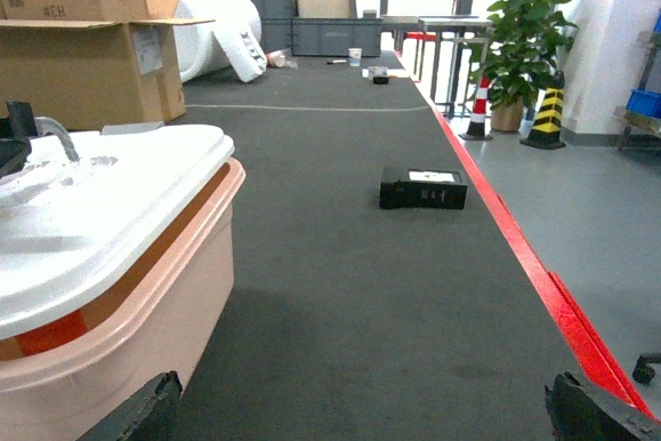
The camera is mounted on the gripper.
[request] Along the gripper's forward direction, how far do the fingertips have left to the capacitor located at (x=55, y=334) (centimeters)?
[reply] 9.3 cm or so.
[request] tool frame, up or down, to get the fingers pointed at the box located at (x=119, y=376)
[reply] Move down.
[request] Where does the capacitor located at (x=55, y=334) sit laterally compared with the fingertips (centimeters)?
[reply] My estimate is 13.3 cm to the left.
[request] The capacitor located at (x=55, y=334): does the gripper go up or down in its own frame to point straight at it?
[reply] Move the gripper down.
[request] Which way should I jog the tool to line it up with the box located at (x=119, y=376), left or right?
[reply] That's left.
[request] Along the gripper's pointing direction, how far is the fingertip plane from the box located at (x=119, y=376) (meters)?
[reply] 0.115 m.
